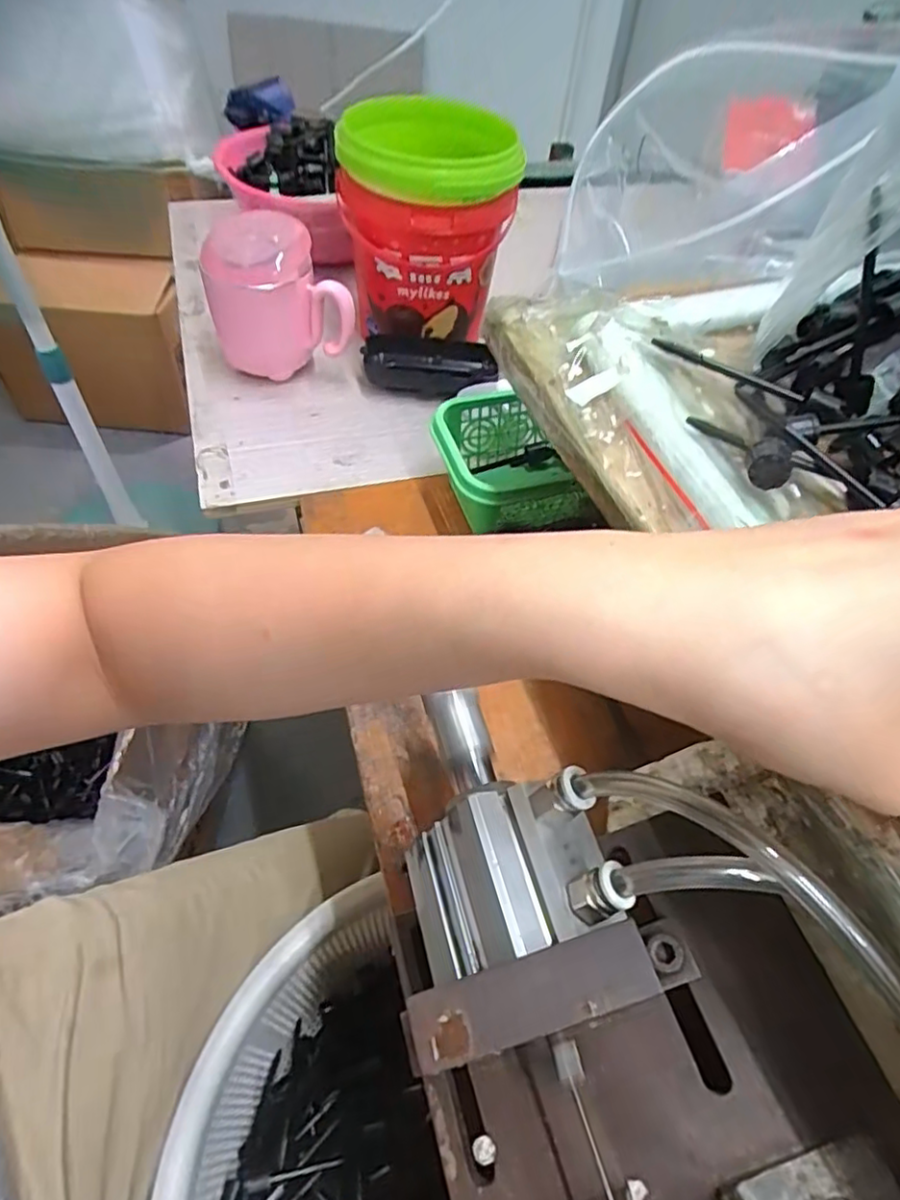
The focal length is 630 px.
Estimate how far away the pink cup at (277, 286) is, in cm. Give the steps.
Edges: (273, 211), (273, 382)
True size ~ 13.1 cm
Size in pixels = 382 - 211 = 171 px
Depth = focal length * true size / size in pixels = 630 * 13.1 / 171 = 48.3 cm
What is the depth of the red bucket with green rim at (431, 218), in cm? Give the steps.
Edges: (432, 96), (432, 338)
True size ~ 19.6 cm
Size in pixels = 338 - 96 = 242 px
Depth = focal length * true size / size in pixels = 630 * 19.6 / 242 = 51.0 cm
